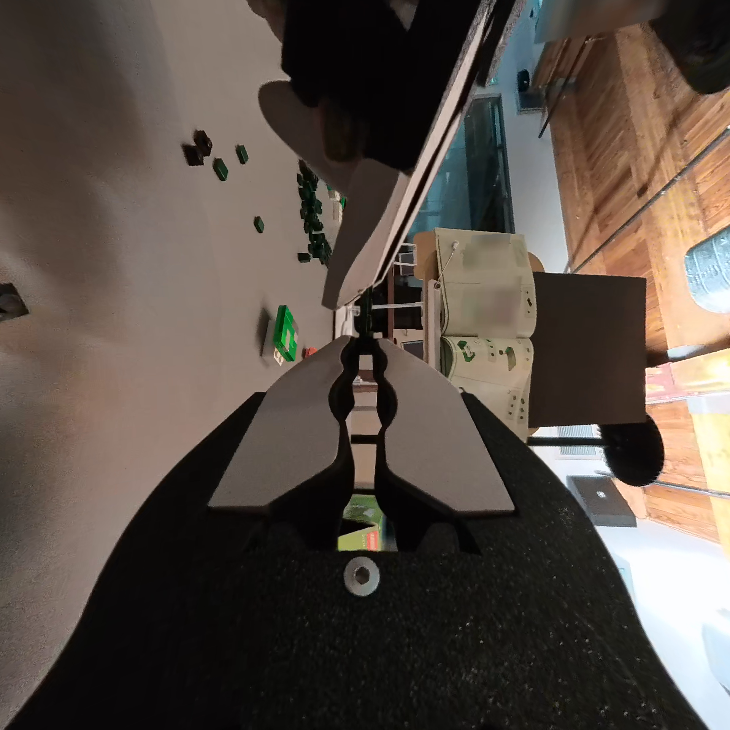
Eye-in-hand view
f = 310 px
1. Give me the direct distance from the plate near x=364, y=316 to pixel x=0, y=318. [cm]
10.5
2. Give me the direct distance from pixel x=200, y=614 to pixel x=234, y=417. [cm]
4.7
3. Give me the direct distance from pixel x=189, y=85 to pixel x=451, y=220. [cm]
528.9
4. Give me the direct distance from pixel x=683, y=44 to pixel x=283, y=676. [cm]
19.8
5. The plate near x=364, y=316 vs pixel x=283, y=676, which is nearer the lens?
pixel x=283, y=676
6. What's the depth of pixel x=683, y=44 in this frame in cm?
10.2
